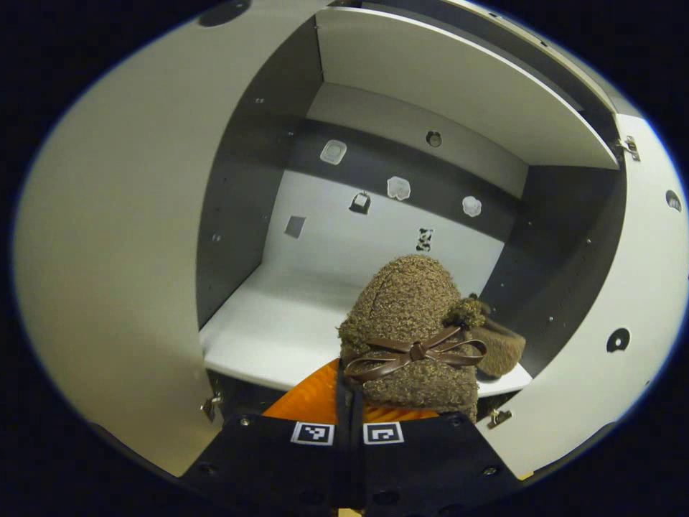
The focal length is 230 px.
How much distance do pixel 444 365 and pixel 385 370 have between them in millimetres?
30

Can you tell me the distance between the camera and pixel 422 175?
39.1cm

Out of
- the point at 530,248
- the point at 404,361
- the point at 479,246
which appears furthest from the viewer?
the point at 479,246

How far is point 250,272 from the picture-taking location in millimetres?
384

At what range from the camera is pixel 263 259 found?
17.44 inches

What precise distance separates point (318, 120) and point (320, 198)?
171 millimetres

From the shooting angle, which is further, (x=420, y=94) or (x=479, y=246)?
(x=479, y=246)

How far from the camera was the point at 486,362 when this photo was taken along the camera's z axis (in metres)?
0.24

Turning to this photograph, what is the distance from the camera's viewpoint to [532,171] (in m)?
0.37

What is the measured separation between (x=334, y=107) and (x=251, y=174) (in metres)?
0.24

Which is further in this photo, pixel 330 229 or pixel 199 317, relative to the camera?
pixel 330 229

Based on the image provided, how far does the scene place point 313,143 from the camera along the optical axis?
367mm

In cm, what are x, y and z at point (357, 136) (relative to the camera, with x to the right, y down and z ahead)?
(2.2, -25.0, 36.3)

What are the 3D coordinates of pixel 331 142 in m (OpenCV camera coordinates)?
(-0.024, -0.237, 0.366)

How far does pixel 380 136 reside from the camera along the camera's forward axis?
36.3cm

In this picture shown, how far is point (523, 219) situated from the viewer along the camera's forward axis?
1.287ft

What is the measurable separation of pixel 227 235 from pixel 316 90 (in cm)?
34.0

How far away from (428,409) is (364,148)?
1.387ft

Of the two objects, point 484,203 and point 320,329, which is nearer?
point 320,329

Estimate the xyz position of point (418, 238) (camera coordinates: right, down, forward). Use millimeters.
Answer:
(146, -45, 439)

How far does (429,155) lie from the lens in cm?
37.6

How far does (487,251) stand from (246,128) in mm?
517

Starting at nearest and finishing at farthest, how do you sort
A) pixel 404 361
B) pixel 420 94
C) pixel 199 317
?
1. pixel 404 361
2. pixel 199 317
3. pixel 420 94
